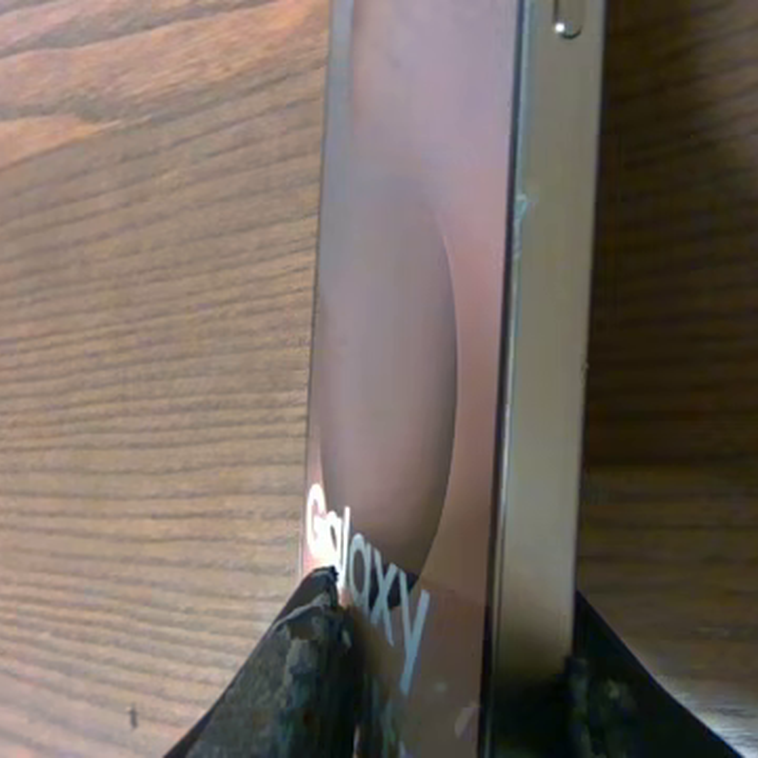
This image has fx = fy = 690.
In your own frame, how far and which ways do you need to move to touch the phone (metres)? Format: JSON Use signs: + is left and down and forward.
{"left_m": -0.005, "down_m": -0.063, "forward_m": 0.003}
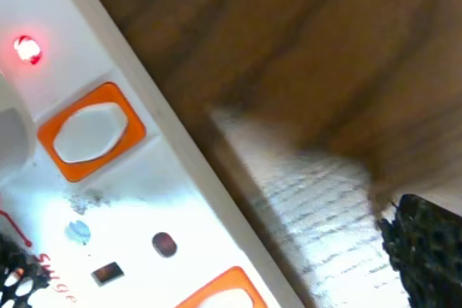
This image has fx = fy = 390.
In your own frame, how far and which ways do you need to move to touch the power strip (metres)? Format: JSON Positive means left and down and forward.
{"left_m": 0.015, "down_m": -0.010, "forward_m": 0.001}
